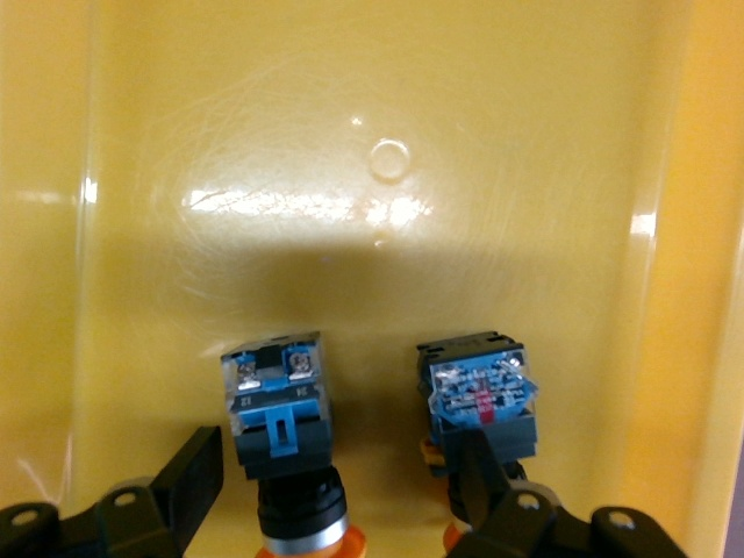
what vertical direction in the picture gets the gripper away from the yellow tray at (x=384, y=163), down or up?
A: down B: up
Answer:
A
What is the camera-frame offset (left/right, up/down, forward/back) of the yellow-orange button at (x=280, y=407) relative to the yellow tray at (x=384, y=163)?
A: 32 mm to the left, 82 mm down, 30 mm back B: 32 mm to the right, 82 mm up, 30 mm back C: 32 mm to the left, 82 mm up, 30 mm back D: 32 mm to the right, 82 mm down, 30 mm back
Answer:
A
